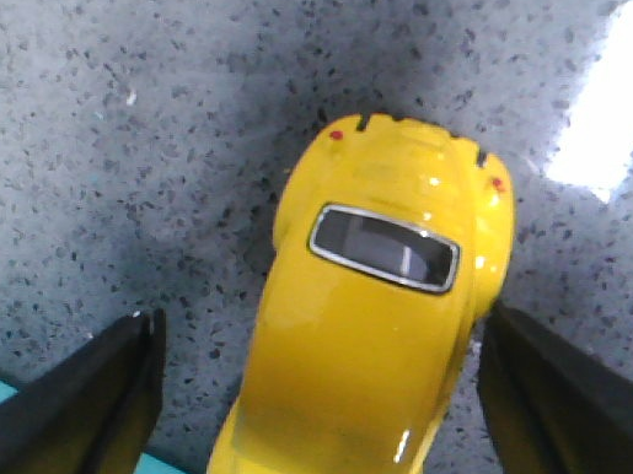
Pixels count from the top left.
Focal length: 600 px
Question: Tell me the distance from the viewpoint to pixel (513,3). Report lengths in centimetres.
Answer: approximately 11.8cm

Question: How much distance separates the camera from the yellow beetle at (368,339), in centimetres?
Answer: approximately 10.4cm

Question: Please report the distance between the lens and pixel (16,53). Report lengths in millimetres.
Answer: approximately 146mm

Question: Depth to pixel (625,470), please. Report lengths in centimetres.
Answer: approximately 7.1cm

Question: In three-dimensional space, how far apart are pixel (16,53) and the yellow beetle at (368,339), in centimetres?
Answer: approximately 11.1cm

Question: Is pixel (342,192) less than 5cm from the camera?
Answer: no

